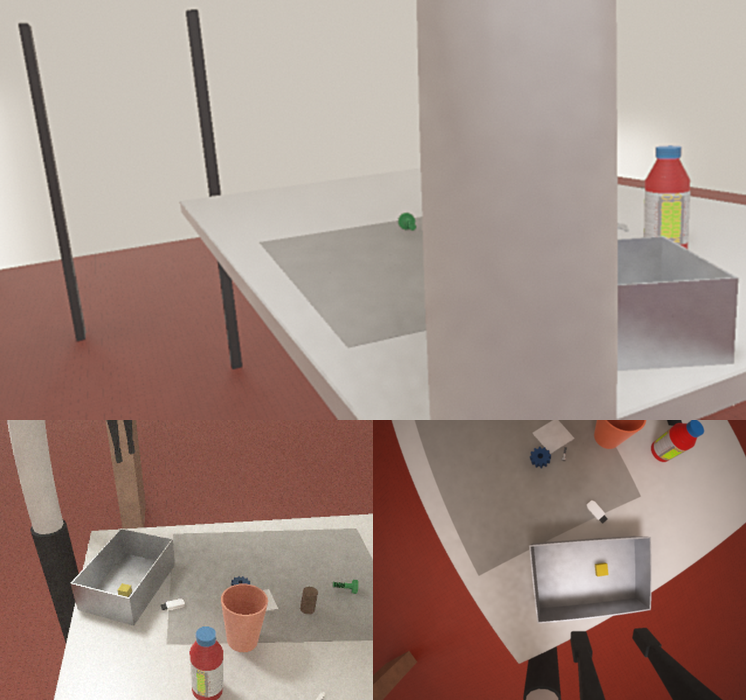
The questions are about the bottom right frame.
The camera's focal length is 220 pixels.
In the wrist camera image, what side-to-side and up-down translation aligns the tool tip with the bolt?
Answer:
0.5 inches left; 8.2 inches up
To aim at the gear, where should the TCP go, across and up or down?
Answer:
2.3 inches left; 8.1 inches up
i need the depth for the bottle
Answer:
Approx. 11.6 inches
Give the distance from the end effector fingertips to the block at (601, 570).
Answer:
Approx. 10.8 inches
